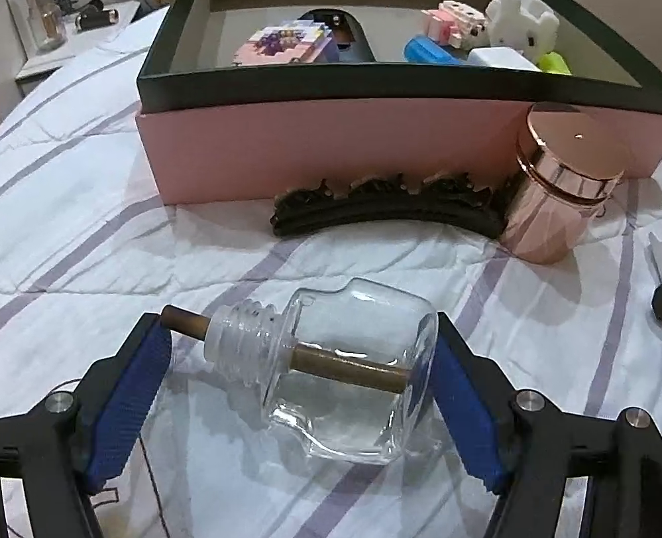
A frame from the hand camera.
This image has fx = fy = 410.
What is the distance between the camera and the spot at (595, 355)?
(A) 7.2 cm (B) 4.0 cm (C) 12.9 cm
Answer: (C)
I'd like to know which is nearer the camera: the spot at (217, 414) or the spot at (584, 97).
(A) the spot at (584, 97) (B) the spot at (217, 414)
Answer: (B)
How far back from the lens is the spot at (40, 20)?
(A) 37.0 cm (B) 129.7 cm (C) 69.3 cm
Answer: (C)
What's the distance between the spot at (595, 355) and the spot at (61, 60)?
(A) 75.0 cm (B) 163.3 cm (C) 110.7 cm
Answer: (C)
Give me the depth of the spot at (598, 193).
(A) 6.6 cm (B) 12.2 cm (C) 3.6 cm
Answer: (B)
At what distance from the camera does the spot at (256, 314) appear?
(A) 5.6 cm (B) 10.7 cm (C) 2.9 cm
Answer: (B)
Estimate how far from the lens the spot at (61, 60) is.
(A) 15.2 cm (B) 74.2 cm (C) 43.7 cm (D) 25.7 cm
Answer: (B)
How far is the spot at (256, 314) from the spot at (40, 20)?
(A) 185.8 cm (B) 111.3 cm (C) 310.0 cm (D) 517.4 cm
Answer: (B)
